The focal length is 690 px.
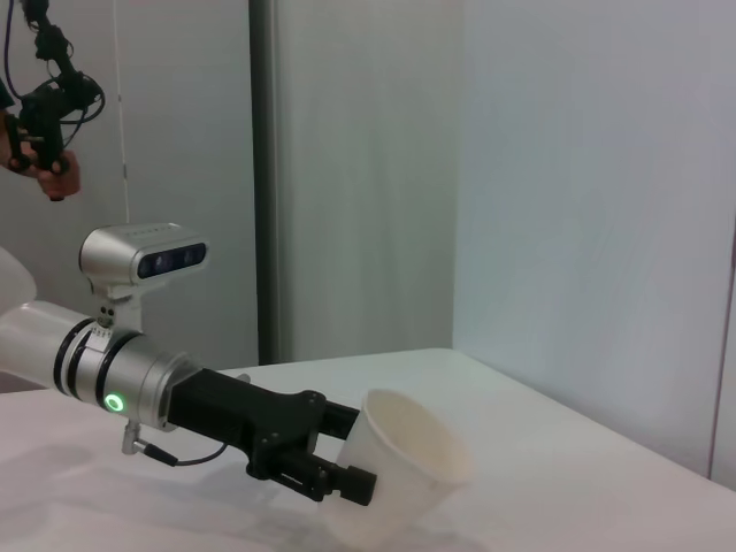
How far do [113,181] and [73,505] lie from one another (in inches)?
61.55

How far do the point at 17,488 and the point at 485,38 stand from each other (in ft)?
2.27

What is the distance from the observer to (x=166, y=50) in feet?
6.32

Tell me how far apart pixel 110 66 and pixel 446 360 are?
1416mm

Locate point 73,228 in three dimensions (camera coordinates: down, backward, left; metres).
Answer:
(-0.136, -1.918, 0.827)

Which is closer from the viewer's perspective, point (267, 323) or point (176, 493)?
point (176, 493)

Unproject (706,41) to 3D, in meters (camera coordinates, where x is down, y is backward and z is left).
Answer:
(-0.199, -0.592, -0.279)

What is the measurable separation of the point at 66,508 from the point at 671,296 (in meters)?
0.53

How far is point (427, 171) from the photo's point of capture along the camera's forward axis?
136.0 cm

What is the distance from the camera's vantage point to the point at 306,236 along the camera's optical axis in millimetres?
1938

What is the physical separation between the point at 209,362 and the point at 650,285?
1680mm

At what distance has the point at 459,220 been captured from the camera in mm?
928

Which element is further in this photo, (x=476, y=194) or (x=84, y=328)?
(x=476, y=194)

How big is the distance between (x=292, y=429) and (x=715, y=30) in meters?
0.47

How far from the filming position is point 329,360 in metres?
0.90

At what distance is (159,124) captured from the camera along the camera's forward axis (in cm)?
195.4

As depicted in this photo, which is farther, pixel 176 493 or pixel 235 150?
pixel 235 150

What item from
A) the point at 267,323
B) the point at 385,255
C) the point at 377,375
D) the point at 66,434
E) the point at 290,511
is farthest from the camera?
the point at 267,323

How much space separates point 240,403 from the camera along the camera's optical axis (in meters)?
0.46

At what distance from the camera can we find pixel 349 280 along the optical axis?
170.8 centimetres

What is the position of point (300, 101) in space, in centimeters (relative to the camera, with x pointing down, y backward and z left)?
(-48.1, -190.5, 20.5)

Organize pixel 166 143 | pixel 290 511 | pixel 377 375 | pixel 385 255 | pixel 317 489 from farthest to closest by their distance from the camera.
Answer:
pixel 166 143, pixel 385 255, pixel 377 375, pixel 290 511, pixel 317 489

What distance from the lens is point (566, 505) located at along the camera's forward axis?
0.55 metres
